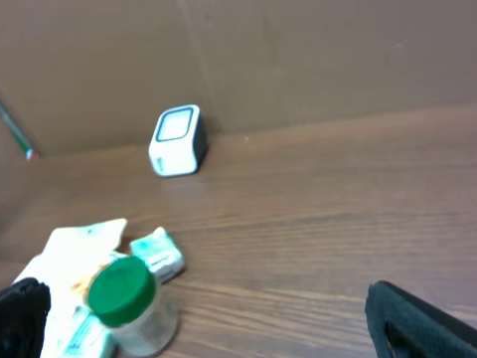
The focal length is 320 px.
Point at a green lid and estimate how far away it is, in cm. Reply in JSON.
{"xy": [120, 298], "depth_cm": 29.3}
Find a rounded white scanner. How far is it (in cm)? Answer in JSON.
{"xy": [178, 148], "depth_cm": 58.1}
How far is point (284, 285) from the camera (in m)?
0.348
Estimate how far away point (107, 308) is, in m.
0.288
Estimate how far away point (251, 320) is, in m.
0.328
